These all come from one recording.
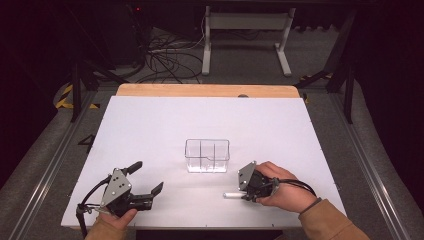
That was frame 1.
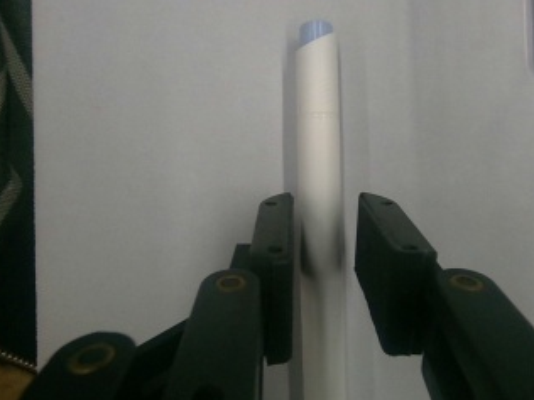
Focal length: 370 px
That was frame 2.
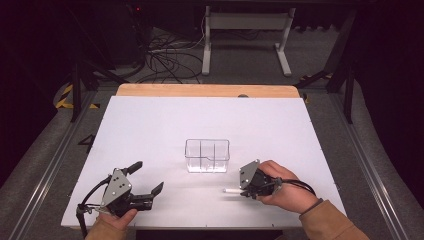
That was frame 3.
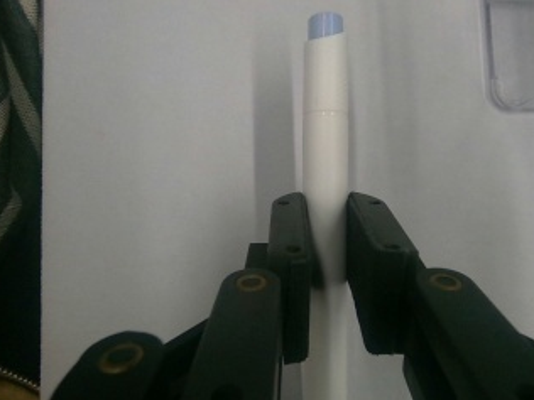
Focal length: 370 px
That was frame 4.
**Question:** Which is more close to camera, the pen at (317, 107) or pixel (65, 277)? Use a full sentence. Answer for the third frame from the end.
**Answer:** Weighing the pen at (317, 107) against pixel (65, 277) for camera distance, the nearer is the pen at (317, 107).

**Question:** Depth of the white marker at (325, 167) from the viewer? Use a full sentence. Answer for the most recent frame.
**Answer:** The white marker at (325, 167) has a depth from the camera of 8.9 cm.

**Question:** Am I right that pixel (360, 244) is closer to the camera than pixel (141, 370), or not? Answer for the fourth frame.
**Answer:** no

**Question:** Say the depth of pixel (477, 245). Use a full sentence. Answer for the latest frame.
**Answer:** Relative to the camera, pixel (477, 245) sits at a depth of 13.1 cm.

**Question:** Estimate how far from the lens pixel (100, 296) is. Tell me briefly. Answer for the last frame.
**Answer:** The distance between the lens and pixel (100, 296) is 12.4 cm.

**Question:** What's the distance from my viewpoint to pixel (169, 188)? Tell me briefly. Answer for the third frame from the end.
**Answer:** The image puts pixel (169, 188) at a depth of 11.7 cm.

